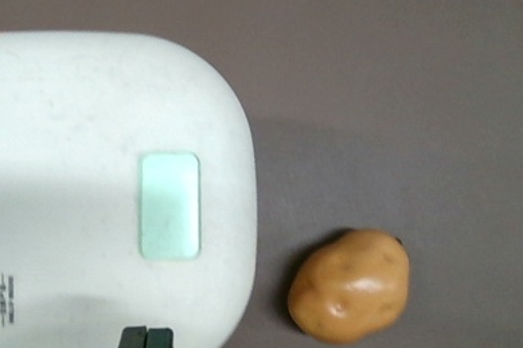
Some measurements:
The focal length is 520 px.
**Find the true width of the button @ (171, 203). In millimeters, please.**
25 millimeters

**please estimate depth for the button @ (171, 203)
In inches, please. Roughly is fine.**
9 inches

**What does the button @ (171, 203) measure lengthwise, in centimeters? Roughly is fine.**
4 centimeters

